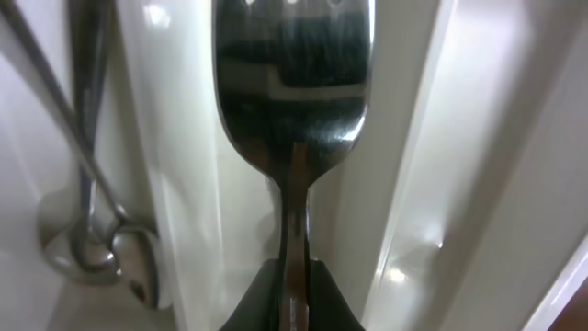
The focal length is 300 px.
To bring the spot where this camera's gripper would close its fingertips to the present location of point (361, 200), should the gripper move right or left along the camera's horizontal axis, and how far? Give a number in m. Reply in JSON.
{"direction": "right", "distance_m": 0.042}

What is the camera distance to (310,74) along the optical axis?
6.3 centimetres

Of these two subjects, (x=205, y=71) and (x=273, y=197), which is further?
(x=273, y=197)

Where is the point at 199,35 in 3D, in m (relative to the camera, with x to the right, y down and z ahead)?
(-0.042, -0.059, 0.136)

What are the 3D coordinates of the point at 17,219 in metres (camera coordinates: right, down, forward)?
(-0.151, 0.030, 0.163)

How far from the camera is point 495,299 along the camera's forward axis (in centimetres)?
19.6

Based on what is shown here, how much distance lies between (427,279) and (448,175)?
0.09 meters

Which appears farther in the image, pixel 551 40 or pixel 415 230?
pixel 415 230

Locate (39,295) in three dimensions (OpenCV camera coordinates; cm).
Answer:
(-15.5, 8.1, 18.2)

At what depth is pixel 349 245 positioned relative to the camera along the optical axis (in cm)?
19.1

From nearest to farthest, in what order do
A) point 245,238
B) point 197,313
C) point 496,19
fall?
point 496,19, point 197,313, point 245,238

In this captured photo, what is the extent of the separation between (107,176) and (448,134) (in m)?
0.19

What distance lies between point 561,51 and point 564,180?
0.07 m

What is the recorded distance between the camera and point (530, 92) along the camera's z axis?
160 mm

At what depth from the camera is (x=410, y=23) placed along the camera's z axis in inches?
5.15

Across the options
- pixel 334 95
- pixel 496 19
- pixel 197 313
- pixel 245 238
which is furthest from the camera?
pixel 245 238

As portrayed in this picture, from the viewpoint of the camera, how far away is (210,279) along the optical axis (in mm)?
196

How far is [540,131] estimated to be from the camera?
6.53 inches

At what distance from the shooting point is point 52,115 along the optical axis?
0.496ft

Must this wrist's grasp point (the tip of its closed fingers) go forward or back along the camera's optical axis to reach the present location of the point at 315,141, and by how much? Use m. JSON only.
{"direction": "back", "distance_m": 0.027}

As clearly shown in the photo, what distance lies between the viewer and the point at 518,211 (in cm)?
17.9

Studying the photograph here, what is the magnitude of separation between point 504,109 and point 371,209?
9.2 cm

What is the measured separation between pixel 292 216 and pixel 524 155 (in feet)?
0.55

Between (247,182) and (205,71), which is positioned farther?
(247,182)

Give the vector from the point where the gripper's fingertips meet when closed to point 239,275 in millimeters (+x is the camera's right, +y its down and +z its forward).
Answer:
(-37, 45, 118)

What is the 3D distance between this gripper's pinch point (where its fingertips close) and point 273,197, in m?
0.09

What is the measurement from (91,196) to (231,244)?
87mm
